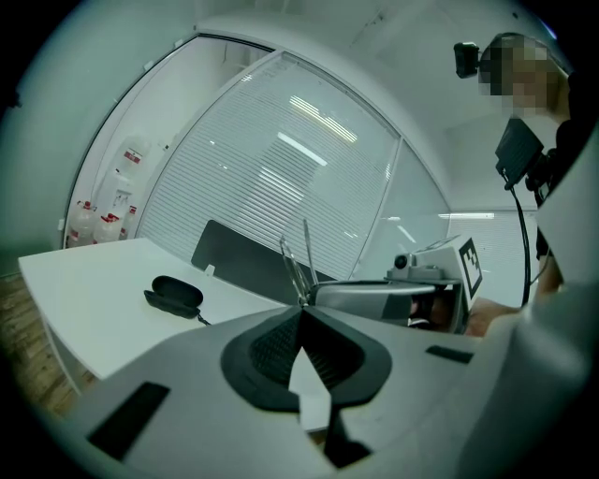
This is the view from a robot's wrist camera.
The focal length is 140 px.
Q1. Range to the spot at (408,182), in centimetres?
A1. 95.3

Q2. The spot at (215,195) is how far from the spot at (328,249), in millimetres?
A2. 630

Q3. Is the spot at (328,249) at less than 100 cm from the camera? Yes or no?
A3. yes

